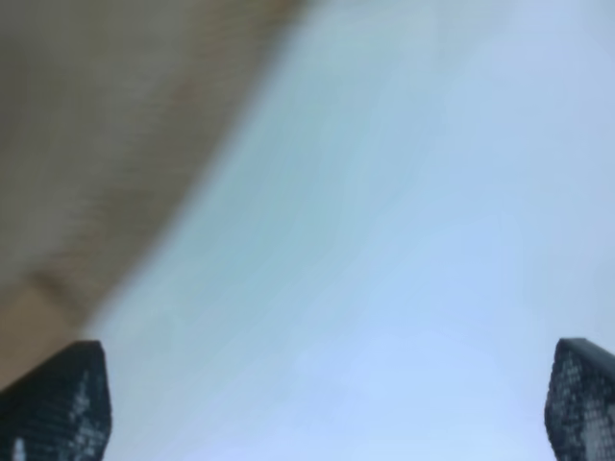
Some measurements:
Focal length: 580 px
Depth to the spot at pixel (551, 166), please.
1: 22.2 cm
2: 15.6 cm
1: 22.2 cm

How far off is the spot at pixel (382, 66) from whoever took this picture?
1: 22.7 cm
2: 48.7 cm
1: 22.7 cm

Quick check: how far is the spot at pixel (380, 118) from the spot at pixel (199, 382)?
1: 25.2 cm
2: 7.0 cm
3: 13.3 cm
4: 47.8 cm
3: 13.3 cm

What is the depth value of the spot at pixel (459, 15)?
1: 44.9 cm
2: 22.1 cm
2: 22.1 cm

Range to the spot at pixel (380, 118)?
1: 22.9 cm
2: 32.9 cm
1: 22.9 cm

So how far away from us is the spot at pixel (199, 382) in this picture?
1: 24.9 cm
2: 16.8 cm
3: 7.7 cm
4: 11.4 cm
1: 24.9 cm

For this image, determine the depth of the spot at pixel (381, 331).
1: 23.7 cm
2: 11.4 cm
1: 23.7 cm

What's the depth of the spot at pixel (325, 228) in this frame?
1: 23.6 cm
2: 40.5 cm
1: 23.6 cm

